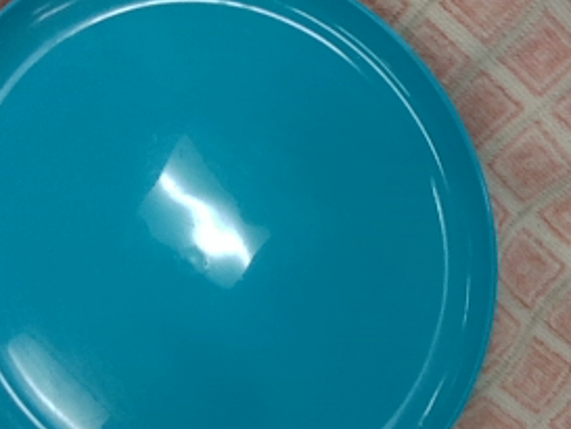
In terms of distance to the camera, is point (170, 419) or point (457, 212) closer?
point (457, 212)

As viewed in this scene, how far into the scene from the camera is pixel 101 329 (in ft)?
0.661

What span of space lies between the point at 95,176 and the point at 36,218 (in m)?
0.023

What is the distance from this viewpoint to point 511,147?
174mm

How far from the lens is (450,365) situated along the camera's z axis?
0.177m

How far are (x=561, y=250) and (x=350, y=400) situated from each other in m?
0.075

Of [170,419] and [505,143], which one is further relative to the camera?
[170,419]

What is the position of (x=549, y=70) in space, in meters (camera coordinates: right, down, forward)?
(0.071, -0.039, 0.170)

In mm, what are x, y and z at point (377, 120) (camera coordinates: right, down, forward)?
(26, -26, 178)

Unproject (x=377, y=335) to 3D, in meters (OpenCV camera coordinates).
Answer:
(0.027, 0.035, 0.184)

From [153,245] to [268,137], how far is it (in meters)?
0.048

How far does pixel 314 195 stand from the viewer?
184 millimetres

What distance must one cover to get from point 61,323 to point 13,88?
0.073m

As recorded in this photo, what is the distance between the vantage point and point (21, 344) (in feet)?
0.679

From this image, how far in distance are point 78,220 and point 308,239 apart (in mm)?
71

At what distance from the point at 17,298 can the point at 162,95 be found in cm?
7.9

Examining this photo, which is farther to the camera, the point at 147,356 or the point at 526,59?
the point at 147,356

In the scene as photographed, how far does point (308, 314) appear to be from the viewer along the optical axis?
0.616 ft

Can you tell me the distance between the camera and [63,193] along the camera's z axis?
199 mm

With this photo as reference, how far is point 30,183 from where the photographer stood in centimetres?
20.1

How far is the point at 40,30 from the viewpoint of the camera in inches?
7.54
